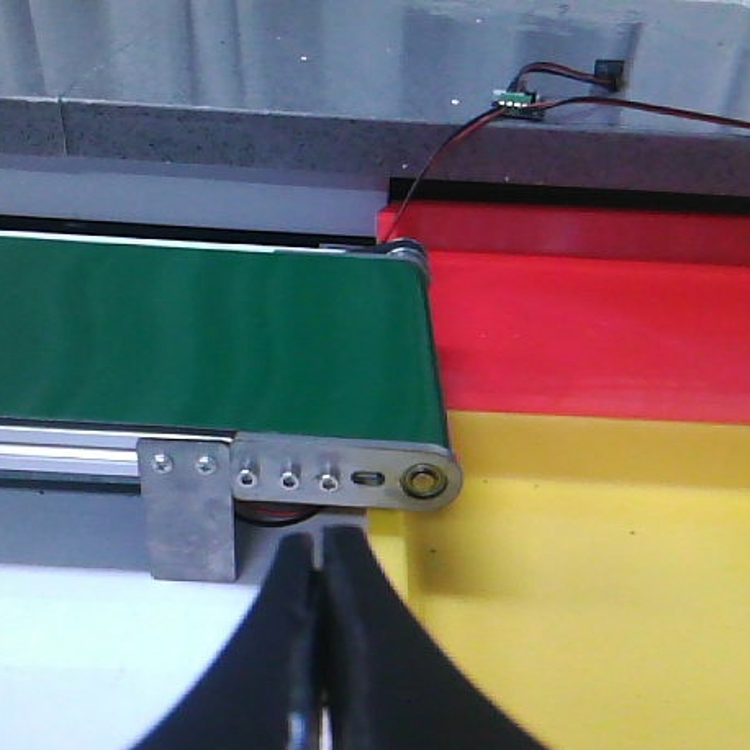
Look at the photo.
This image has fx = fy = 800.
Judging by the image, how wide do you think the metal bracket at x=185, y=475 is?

Around 3.3cm.

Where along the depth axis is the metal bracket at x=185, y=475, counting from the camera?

Around 29.2cm.

